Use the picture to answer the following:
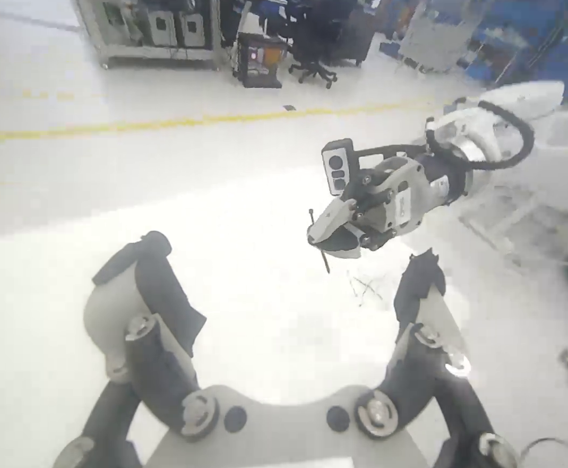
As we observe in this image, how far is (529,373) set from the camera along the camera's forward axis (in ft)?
3.51

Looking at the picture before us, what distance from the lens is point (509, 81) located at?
4.41 meters

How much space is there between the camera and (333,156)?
0.993ft

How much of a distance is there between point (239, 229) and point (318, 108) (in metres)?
2.72

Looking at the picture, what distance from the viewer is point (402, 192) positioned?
0.22 metres

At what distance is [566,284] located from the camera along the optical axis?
4.911 ft

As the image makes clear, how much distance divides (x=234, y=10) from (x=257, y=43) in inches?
13.92

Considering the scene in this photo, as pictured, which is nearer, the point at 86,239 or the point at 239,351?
the point at 239,351

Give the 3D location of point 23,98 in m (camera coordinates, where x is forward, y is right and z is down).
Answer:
(1.998, -1.992, -1.033)

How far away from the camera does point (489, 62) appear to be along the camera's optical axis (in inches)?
177.55

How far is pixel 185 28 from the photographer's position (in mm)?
2700

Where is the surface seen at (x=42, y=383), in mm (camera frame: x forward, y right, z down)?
(323, -324, 203)

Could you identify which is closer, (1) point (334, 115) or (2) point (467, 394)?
(2) point (467, 394)

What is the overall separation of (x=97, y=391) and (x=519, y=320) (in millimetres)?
1859

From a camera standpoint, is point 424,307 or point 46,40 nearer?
point 424,307

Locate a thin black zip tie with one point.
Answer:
[325, 262]

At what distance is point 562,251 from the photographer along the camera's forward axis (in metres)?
1.72

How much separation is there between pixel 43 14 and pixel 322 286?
4526 millimetres
